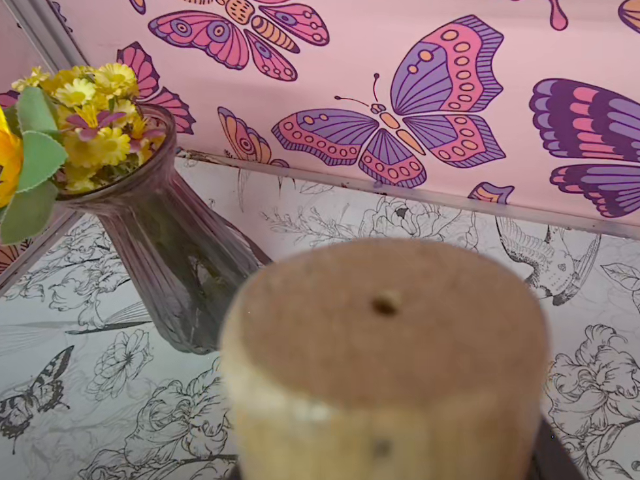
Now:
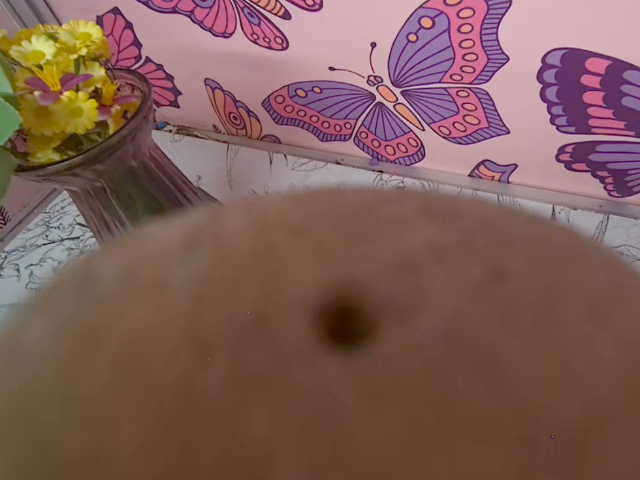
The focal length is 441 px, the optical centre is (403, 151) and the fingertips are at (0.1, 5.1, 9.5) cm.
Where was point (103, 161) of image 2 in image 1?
[132, 189]
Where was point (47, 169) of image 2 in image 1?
[84, 197]
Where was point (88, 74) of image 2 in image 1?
[121, 111]
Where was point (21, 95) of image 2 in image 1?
[64, 132]
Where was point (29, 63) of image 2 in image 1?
[71, 103]
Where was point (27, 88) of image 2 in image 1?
[69, 125]
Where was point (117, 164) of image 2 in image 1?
[144, 192]
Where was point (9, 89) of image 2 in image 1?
[54, 127]
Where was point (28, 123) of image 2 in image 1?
[71, 157]
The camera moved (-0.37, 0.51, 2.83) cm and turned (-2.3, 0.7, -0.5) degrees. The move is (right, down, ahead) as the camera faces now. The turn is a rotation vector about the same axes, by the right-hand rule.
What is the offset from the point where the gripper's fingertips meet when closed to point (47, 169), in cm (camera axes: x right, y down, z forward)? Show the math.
Match in image 1: (84, 197)
Lens distortion: small
With the camera's turn undone = (84, 197) rotated by (2.3, -0.7, 0.5) degrees = (76, 177)
Shift in x = 76 - 47 = 29 px
Pixels from centre = 76 - 403 = -327 px
Depth = (focal length × move right - pixels from centre × move ahead) / shift = (441 × (-0.37) - (-327) × 2.83) / 29 = (-163.17 - (-925.41)) / 29 = 762.24 / 29 = 26.3 cm
Right of the camera = (x - centre x) × depth / focal length = (47 - 403) × 26.3 / 441 = -21.2 cm
Down from the camera = (y - centre y) × depth / focal length = (169 - 151) × 26.3 / 441 = 1.1 cm
Offset = (right, down, depth) - fingertips = (-21.2, 1.1, 26.3) - (0.1, 5.1, 9.5) = (-21.3, -4.0, 16.8) cm
Between the fingers? no
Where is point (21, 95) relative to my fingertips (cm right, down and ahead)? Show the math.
Match in image 1: (64, 132)
Lens distortion: small
With the camera's turn undone = (64, 132) rotated by (2.3, -0.7, 0.5) degrees = (55, 111)
Shift in x = 55 - 21 = 34 px
Pixels from centre = 55 - 403 = -348 px
Depth = (focal length × move right - pixels from centre × move ahead) / shift = (441 × (-0.37) - (-348) × 2.83) / 34 = (-163.17 - (-984.84)) / 34 = 821.67 / 34 = 24.2 cm
Right of the camera ≈ -21.0 cm
Down from the camera ≈ -2.9 cm
Offset = (right, down, depth) - fingertips = (-21.0, -2.9, 24.2) - (0.1, 5.1, 9.5) = (-21.1, -8.0, 14.7) cm
Between the fingers? no
